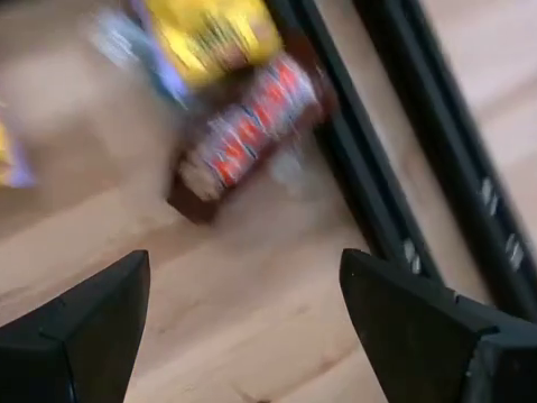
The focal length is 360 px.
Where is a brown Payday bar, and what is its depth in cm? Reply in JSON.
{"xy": [281, 104], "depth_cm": 15.6}
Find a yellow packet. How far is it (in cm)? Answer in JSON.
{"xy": [216, 35], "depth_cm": 15.6}
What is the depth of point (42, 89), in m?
0.17
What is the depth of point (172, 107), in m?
0.18
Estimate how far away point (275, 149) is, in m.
0.16
